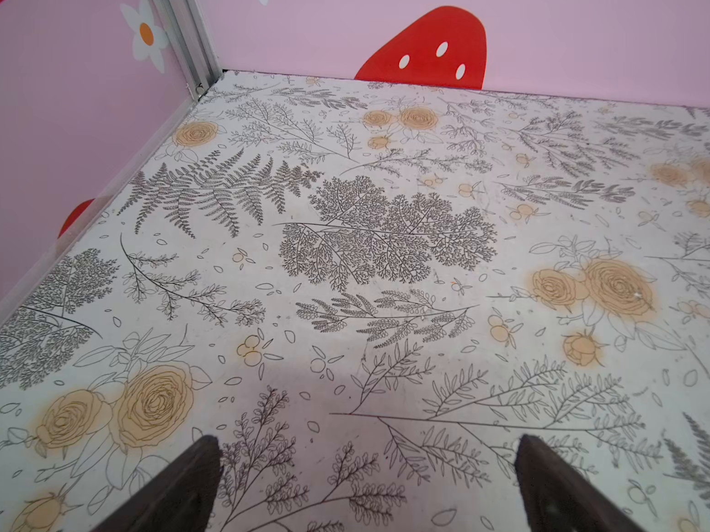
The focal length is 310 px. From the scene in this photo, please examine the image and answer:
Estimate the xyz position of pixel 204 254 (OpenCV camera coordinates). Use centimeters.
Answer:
(-10.4, -0.7, 22.0)

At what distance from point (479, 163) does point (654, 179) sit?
0.470 ft

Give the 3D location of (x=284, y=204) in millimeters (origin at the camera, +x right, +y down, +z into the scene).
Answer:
(-55, -44, 246)

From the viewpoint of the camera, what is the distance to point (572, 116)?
30.3 centimetres

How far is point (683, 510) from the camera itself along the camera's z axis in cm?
12.3

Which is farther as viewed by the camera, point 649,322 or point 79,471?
point 649,322

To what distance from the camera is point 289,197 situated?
0.823ft

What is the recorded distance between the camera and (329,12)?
0.35 meters

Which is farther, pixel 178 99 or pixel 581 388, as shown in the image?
pixel 178 99

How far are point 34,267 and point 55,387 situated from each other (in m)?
0.16

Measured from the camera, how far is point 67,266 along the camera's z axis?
220mm

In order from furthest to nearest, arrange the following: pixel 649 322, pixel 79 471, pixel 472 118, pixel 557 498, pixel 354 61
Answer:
pixel 354 61 > pixel 472 118 > pixel 649 322 > pixel 79 471 > pixel 557 498

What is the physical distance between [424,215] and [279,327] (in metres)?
0.13

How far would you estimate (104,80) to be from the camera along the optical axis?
0.31m

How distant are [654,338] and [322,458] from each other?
0.646ft

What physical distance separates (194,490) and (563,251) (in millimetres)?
235

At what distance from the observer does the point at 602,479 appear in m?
0.13

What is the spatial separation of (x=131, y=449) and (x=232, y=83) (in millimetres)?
351

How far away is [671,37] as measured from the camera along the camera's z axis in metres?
0.30

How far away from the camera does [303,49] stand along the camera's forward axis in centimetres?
38.8

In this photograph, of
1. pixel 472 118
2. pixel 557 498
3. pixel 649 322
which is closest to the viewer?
pixel 557 498

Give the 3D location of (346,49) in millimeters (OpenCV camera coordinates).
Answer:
(-9, -243, 378)

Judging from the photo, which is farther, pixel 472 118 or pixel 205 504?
pixel 472 118
